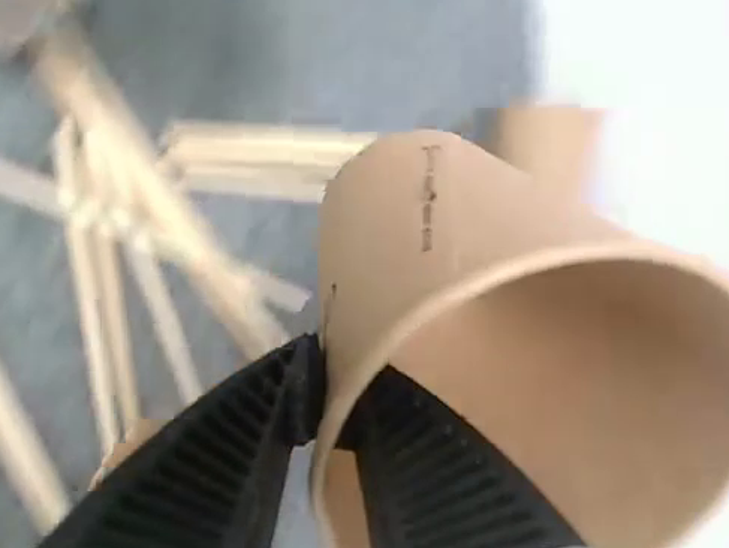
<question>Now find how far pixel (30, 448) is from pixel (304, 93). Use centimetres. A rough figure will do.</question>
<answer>22 centimetres</answer>
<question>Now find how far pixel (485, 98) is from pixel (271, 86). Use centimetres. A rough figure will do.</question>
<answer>19 centimetres</answer>
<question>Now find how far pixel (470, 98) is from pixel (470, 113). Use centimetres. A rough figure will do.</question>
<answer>1 centimetre</answer>
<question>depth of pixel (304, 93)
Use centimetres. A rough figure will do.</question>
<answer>38 centimetres</answer>
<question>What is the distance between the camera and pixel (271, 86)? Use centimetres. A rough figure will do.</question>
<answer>36 centimetres</answer>
